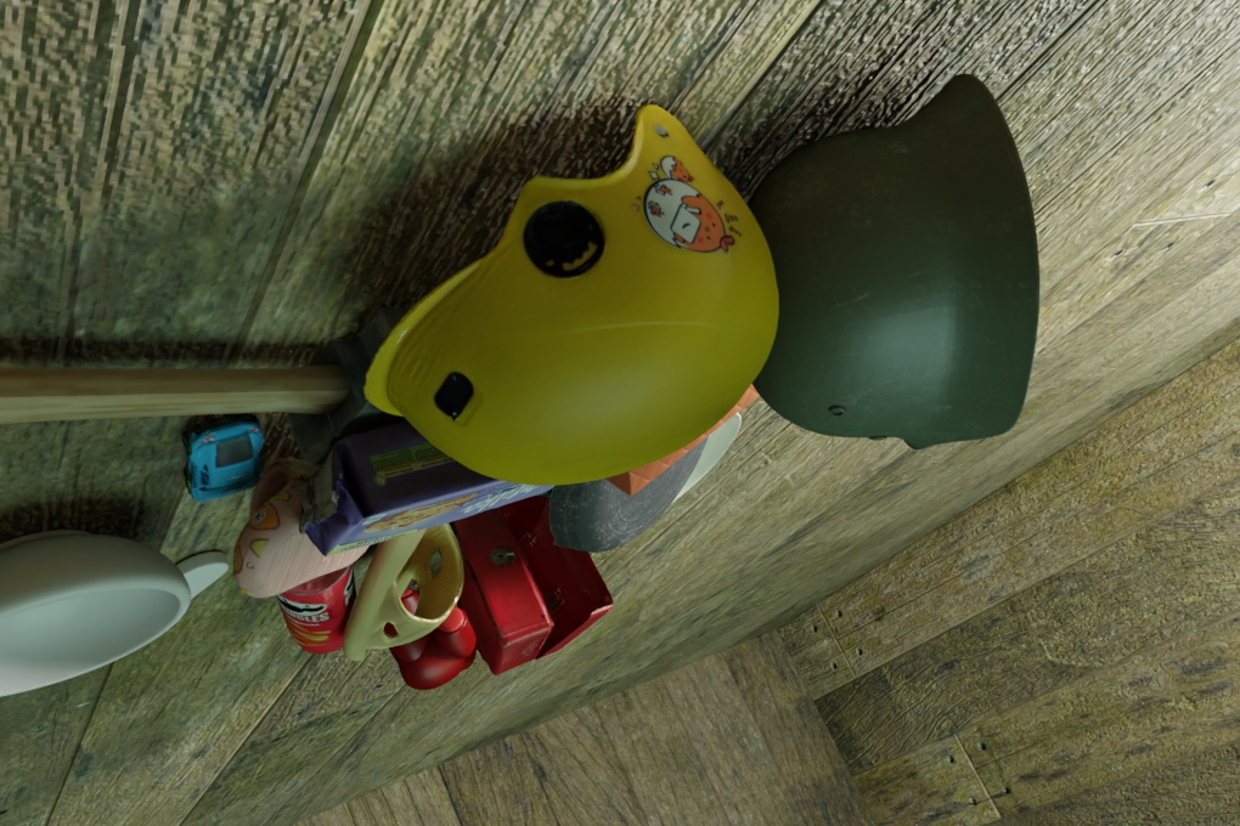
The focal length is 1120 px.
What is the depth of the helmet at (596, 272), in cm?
62.7
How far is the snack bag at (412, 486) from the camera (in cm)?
72.3
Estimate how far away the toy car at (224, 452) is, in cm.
72.6
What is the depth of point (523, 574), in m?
1.000
